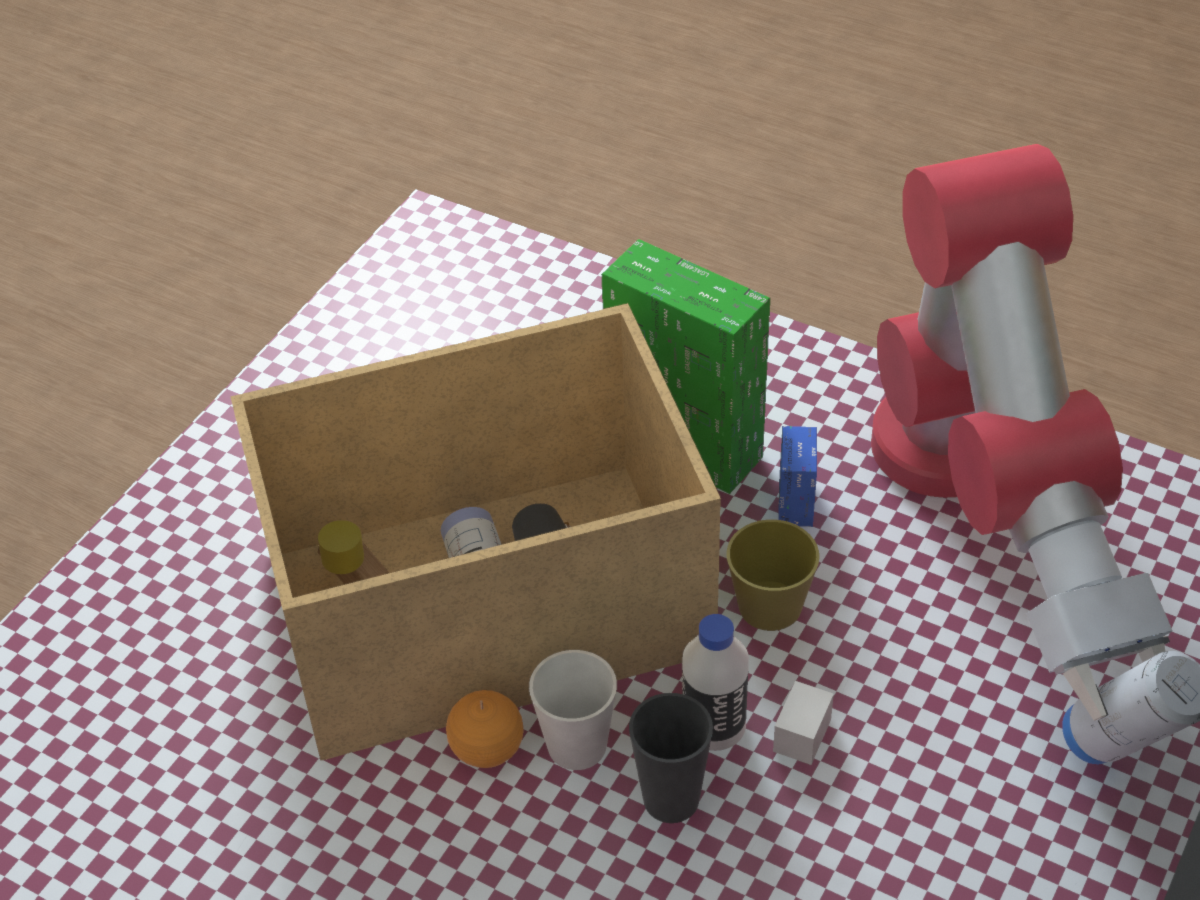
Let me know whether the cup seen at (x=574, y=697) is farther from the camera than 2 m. no
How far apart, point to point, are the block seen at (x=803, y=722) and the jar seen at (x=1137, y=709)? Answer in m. 0.29
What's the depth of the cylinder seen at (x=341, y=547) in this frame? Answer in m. 1.74
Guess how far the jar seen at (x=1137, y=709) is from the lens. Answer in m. 1.54
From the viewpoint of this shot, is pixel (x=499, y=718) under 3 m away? yes
